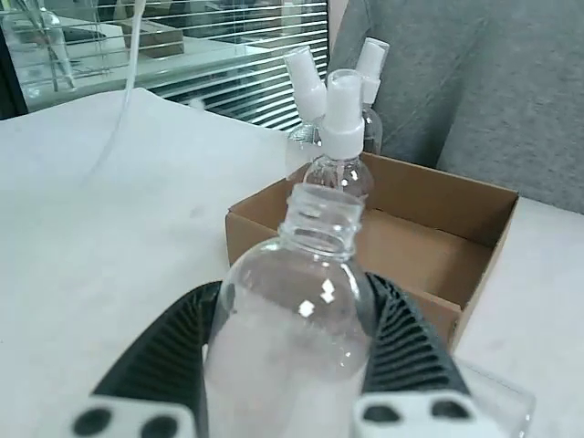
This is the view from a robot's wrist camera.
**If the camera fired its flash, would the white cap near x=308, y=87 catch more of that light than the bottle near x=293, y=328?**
no

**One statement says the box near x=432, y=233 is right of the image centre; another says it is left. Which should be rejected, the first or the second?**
the second

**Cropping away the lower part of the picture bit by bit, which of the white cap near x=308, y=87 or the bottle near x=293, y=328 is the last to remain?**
the white cap

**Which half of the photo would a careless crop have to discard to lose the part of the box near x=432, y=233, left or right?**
right

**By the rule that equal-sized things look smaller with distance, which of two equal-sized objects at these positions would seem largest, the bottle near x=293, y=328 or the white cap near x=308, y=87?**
the bottle

